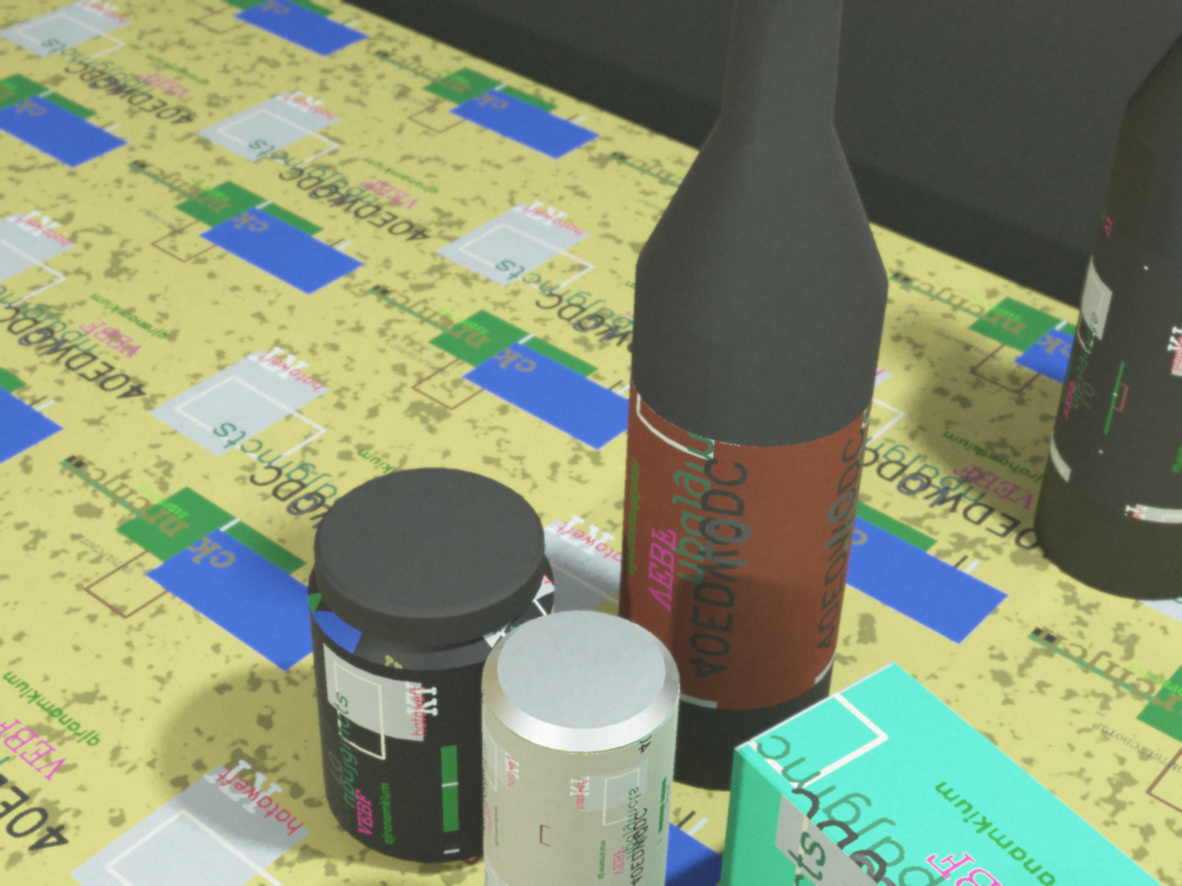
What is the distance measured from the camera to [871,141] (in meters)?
1.154

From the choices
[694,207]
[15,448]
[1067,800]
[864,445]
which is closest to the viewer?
[694,207]

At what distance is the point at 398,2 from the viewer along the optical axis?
138.1 cm

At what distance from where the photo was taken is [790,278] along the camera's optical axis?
1.729ft

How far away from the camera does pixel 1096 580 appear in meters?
0.730

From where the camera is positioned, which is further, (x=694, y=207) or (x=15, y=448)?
(x=15, y=448)

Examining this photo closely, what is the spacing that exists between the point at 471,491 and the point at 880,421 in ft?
0.917

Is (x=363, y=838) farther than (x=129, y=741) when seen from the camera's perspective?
No

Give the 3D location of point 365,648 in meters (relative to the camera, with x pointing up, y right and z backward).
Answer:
(-0.061, -0.067, -0.559)

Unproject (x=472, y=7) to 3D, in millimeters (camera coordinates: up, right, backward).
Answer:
(310, -84, -1332)

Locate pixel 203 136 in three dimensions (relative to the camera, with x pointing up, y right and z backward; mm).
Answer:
(164, -207, -1003)

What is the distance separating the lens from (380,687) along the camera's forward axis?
0.563 m

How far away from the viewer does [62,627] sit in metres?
0.700

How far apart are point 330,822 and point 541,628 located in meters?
0.158

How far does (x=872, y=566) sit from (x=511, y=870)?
26.6 cm

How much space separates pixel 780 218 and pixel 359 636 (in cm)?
17.6

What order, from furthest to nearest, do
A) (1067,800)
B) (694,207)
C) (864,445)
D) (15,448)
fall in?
1. (15,448)
2. (1067,800)
3. (864,445)
4. (694,207)

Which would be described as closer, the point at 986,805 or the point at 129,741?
the point at 986,805

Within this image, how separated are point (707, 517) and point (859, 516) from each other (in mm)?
205

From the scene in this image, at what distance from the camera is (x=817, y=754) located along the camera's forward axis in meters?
0.550

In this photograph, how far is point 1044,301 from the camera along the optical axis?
0.896 meters

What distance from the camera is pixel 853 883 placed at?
524mm

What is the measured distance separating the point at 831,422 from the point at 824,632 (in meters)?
0.093
